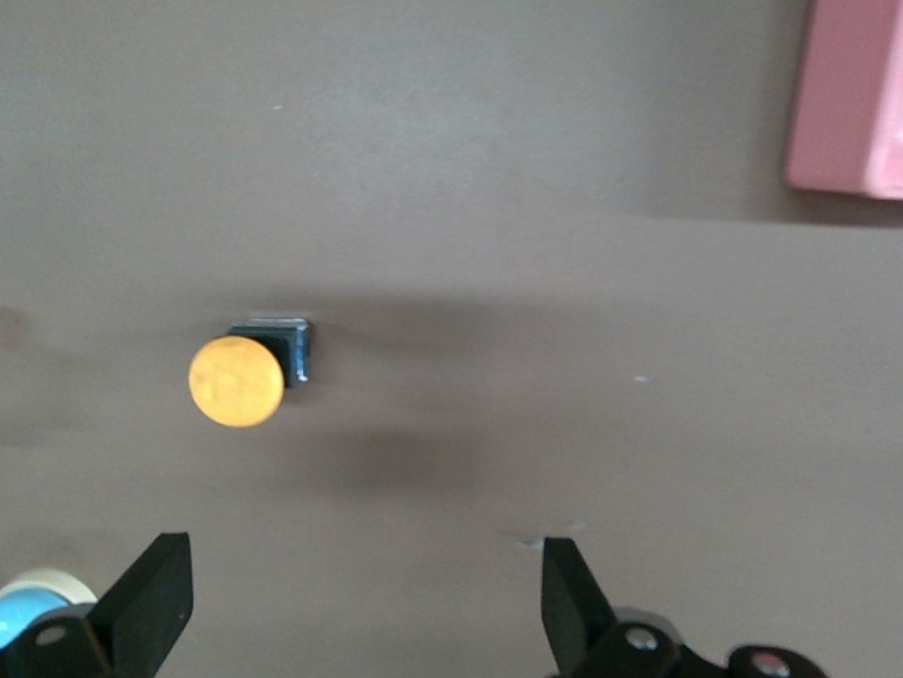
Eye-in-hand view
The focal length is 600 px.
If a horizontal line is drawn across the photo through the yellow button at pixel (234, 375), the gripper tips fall below it.
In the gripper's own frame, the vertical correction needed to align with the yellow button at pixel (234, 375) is 0.03m up.
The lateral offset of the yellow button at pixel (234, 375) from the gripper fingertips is 0.06m left.
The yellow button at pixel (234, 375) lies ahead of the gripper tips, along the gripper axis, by 0.09m.
